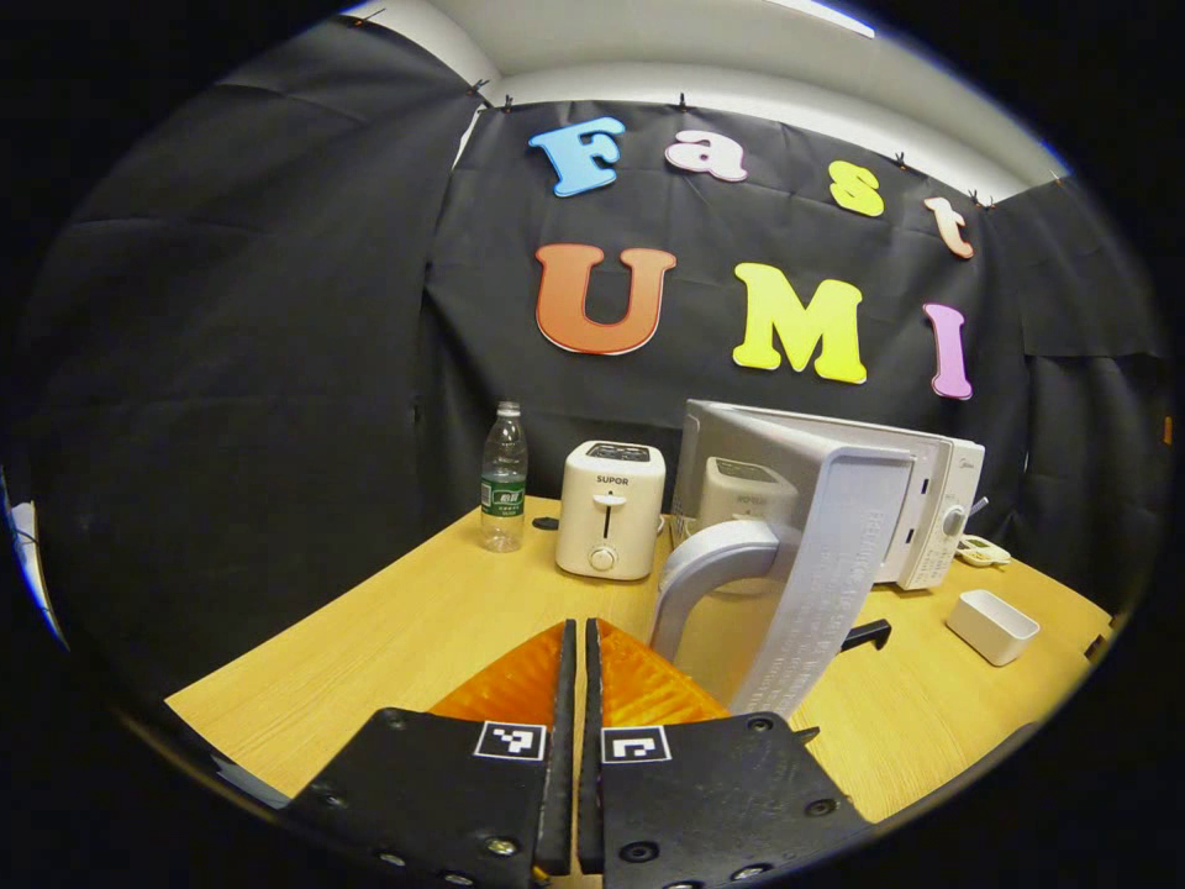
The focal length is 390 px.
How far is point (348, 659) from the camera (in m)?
0.23
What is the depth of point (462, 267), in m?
0.74
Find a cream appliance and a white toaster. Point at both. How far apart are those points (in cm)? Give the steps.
Cream appliance: pixel (858, 489), depth: about 11.5 cm
White toaster: pixel (611, 489), depth: about 42.4 cm
Offset across the image: about 8.3 cm
Depth offset = 42.4 - 11.5 = 30.9 cm
Distance = sqrt(offset across the image^2 + depth offset^2) = sqrt(8.3^2 + 30.9^2) = 32.0 cm
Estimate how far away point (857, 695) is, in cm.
21.6
